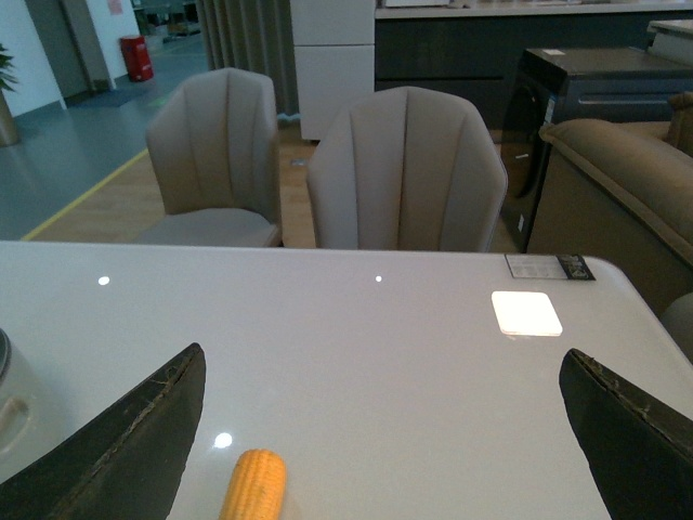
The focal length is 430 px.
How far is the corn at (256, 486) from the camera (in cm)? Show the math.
True size ≈ 4.9 cm
Edges: (230, 482), (283, 491)
Size in pixels = sqrt((283 - 230)^2 + (491 - 482)^2) = 54 px
Depth = focal length * true size / size in pixels = 430 * 4.9 / 54 = 39.0 cm
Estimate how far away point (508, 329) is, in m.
0.65
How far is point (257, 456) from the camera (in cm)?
40.7
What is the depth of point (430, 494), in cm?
43.1
